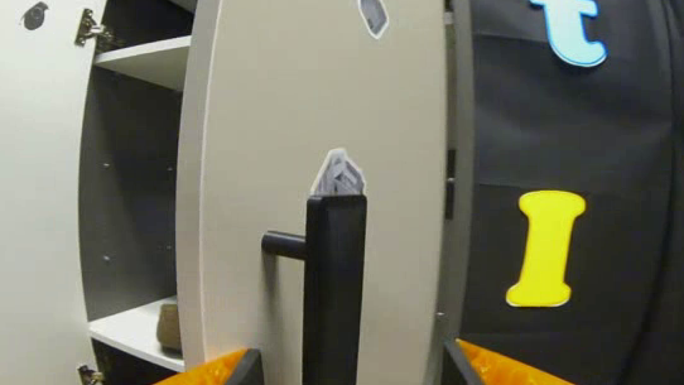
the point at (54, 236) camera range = 449 mm
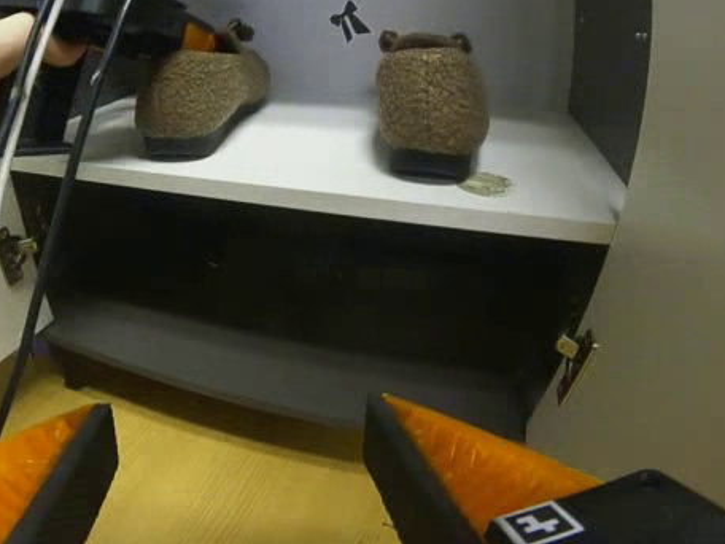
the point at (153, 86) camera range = 300 mm
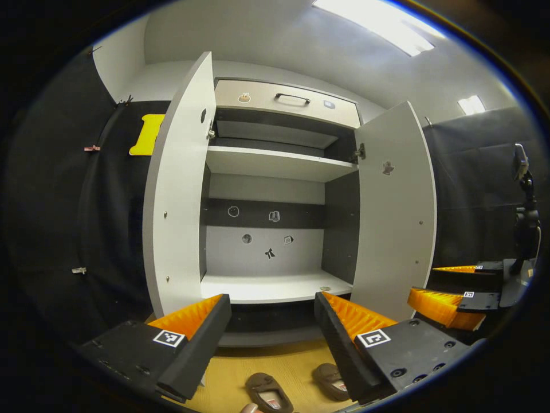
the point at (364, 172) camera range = 544 mm
